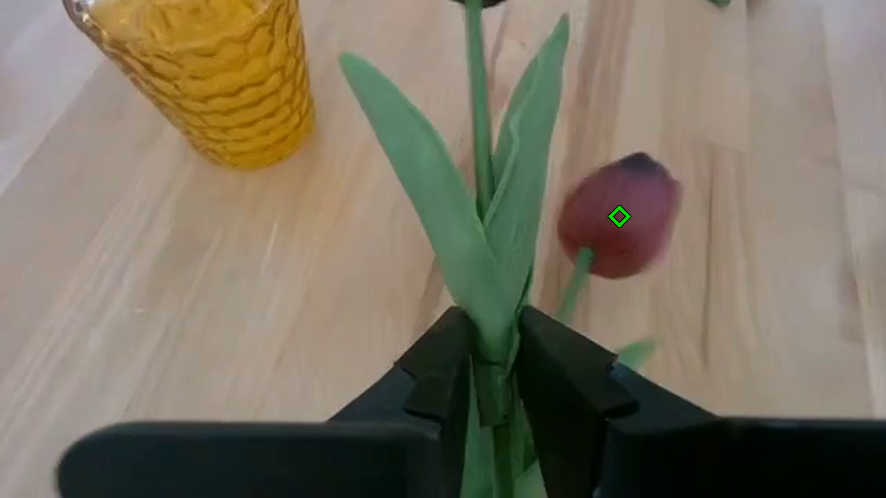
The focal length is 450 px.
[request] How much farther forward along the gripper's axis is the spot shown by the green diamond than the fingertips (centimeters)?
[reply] 3.9 centimeters
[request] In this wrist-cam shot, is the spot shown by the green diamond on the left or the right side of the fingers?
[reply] right
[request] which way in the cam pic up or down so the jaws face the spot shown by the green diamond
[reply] up
